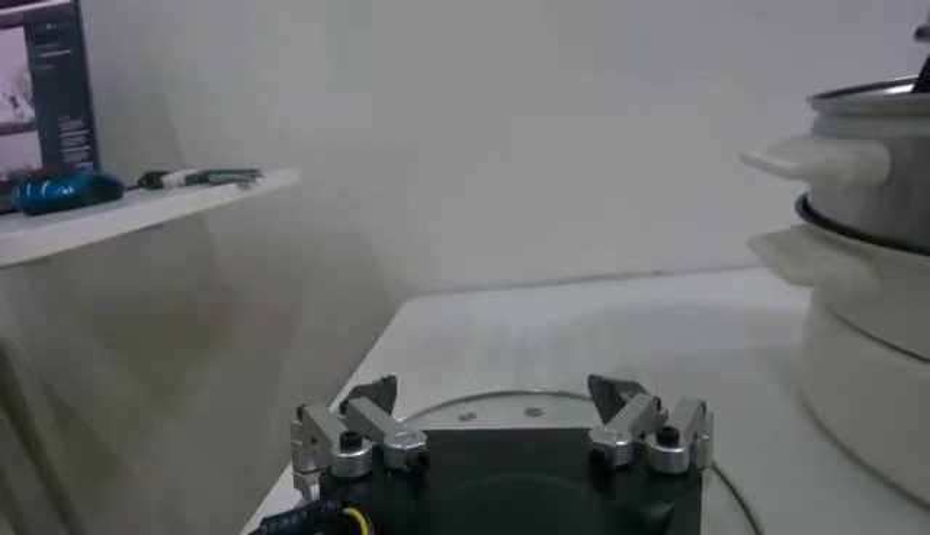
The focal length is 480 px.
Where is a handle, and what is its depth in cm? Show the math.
Position in the image: (837, 165)
Endpoints: (743, 155), (889, 168)
Size in pixels = sqrt((889 - 743)^2 + (168 - 155)^2) = 147 px
Real size: about 7.7 cm
Depth = focal length * real size / size in pixels = 480 * 7.7 / 147 = 25.1 cm
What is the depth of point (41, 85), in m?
0.628
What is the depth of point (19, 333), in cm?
88.0
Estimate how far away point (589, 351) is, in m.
0.483
